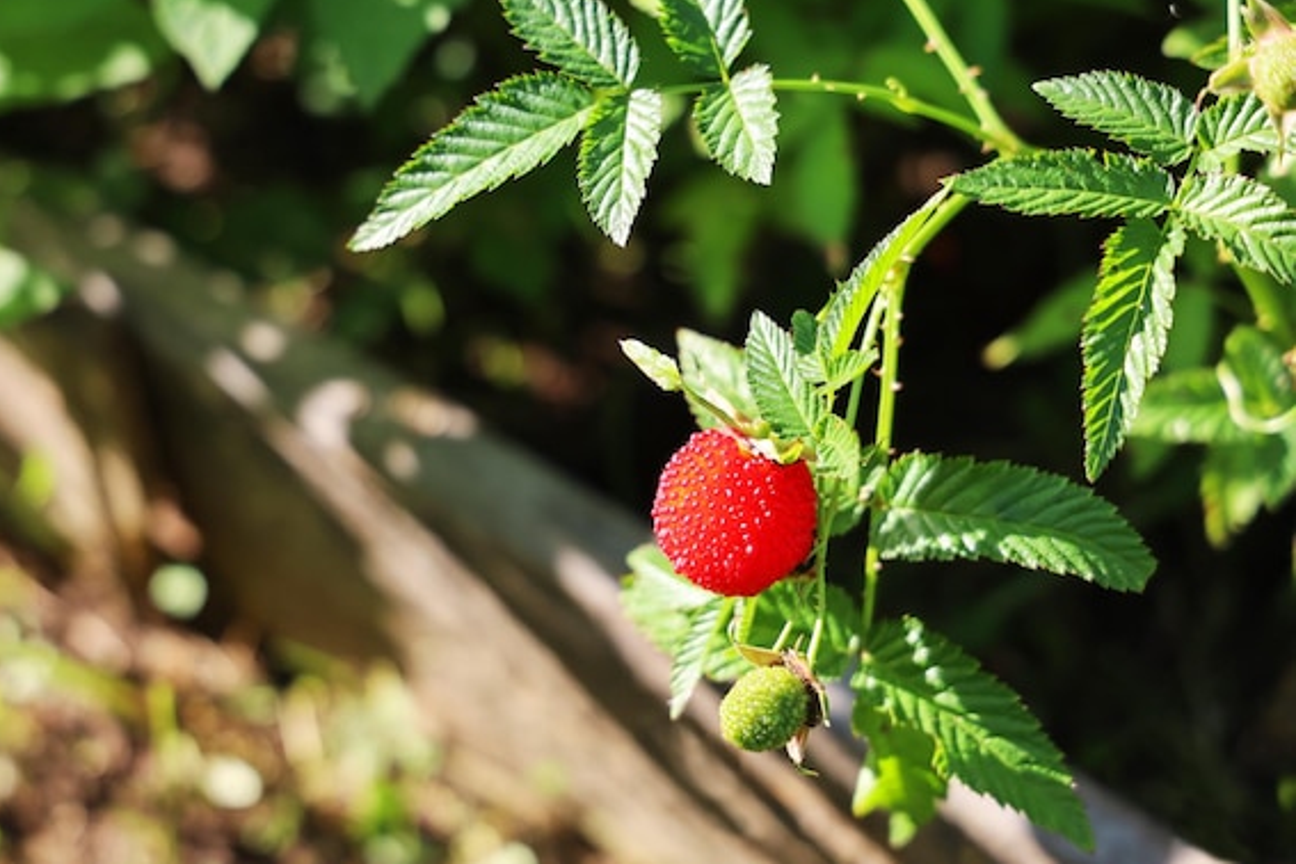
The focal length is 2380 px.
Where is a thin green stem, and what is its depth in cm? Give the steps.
Position in the image: (892, 101)
Edges: (776, 81), (990, 133)
Span in pixels = sqrt((990 - 776)**2 + (133 - 81)**2) = 220 px
Actual span ~ 3.6 cm
Depth = focal length * actual span / span in pixels = 2380 * 3.6 / 220 = 38.9 cm
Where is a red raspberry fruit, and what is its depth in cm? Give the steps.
Position in the image: (732, 515)
Edges: (666, 469), (803, 561)
Span in pixels = sqrt((803 - 666)**2 + (561 - 469)**2) = 165 px
Actual span ~ 2.6 cm
Depth = focal length * actual span / span in pixels = 2380 * 2.6 / 165 = 37.5 cm
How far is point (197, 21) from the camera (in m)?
0.505
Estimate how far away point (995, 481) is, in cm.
38.7
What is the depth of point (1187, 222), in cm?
36.4
